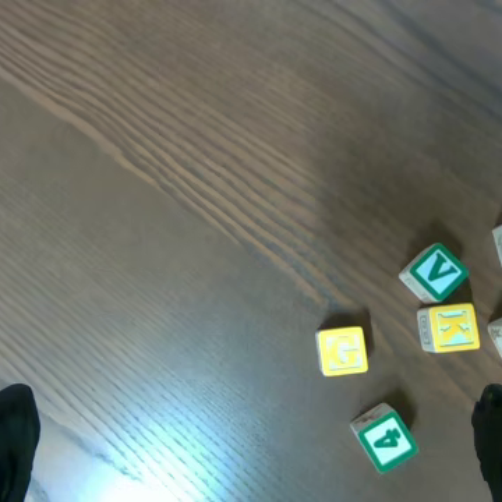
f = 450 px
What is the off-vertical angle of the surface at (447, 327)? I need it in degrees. 88 degrees
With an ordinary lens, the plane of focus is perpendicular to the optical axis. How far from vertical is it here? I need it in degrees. 80 degrees
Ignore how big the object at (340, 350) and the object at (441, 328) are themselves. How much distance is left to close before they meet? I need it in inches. 1.7 inches
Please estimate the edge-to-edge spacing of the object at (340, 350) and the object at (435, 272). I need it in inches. 1.9 inches
